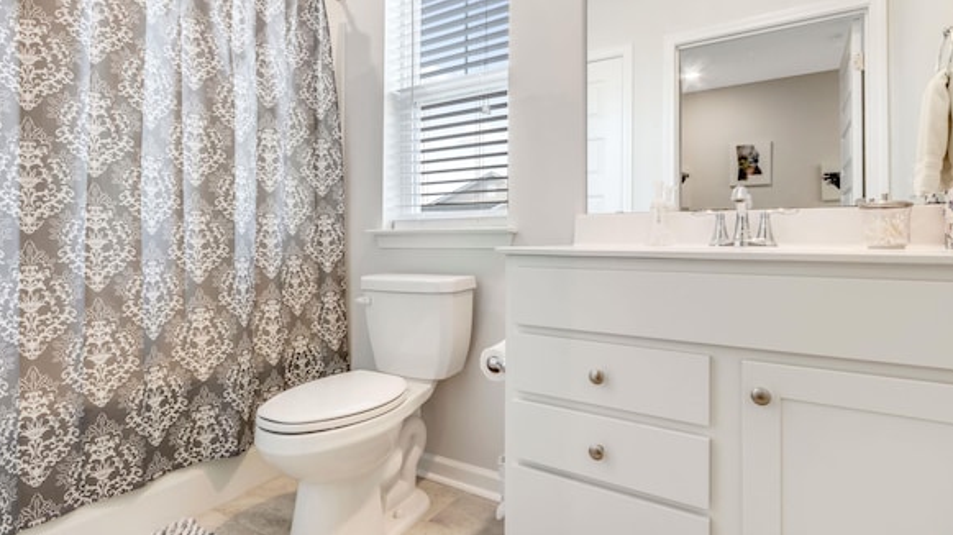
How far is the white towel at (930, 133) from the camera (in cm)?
114.4
